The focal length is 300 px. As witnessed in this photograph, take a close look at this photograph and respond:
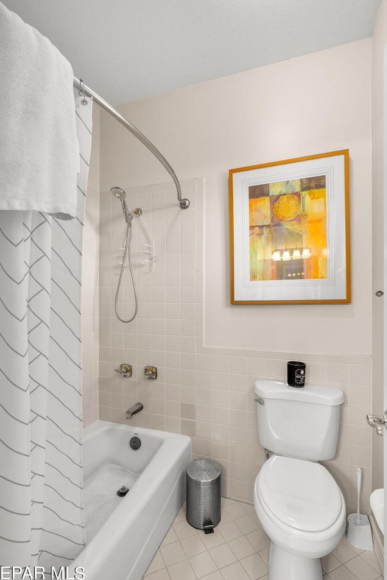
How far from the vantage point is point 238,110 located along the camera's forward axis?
1820 millimetres

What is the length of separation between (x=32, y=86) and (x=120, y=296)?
4.84 ft

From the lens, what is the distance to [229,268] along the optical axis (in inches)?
71.5

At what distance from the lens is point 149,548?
132 cm

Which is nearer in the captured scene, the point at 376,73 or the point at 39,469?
the point at 39,469

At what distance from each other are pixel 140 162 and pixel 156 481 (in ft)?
6.30

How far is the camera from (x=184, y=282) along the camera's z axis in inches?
74.9

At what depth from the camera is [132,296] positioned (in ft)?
6.67

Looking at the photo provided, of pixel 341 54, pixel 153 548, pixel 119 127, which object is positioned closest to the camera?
pixel 153 548

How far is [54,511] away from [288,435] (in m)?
1.12

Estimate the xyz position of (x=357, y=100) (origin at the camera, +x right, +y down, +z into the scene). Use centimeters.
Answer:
(87, -100, 159)

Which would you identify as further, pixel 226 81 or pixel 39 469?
pixel 226 81

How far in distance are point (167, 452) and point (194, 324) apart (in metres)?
0.75

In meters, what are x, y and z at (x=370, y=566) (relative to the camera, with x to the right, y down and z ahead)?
(0.80, 1.25, 1.33)

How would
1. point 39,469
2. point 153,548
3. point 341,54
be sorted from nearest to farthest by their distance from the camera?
point 39,469, point 153,548, point 341,54

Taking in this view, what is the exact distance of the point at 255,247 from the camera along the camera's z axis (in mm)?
1741

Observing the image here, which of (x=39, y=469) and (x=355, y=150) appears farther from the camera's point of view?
(x=355, y=150)

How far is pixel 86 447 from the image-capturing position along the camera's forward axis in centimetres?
180

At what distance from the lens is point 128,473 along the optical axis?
6.06 ft

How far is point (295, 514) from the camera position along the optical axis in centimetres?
114

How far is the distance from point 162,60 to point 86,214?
1.03m

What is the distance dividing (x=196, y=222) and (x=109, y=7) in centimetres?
111

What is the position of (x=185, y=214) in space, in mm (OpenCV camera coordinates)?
(-54, -483, 1908)
